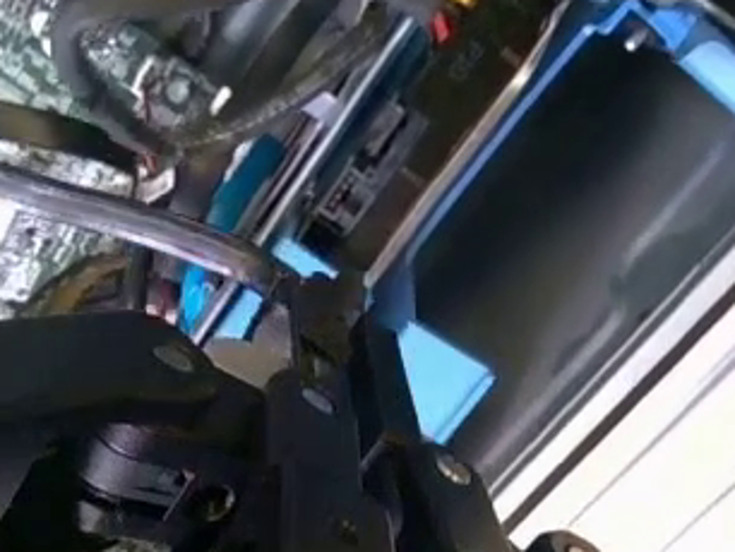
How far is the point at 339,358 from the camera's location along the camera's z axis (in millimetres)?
130

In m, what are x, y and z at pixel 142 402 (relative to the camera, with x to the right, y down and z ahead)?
(-0.023, 0.013, 0.097)

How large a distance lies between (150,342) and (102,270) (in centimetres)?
16.7

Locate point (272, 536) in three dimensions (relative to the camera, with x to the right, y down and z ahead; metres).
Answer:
(-0.009, 0.024, 0.085)

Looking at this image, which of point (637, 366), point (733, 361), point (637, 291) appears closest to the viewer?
point (637, 366)

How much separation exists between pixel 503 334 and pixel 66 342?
155mm

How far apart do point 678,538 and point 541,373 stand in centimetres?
22.4

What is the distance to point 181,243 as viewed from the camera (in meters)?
0.151

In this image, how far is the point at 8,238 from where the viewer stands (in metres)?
0.322

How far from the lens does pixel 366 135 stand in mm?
183

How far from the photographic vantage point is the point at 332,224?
0.612 feet

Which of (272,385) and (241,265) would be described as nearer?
(272,385)

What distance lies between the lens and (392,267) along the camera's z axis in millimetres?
198

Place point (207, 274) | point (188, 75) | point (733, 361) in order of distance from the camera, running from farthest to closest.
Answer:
point (733, 361) → point (188, 75) → point (207, 274)

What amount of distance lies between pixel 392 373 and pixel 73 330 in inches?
2.10

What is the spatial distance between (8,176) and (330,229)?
0.211 ft

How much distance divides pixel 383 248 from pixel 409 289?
0.062 feet

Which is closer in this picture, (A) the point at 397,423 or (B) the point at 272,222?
(A) the point at 397,423

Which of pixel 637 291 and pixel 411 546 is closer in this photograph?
pixel 411 546

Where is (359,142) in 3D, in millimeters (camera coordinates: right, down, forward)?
(-2, -25, 183)

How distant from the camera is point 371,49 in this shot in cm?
19.6

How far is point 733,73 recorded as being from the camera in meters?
0.166

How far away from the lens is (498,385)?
222mm
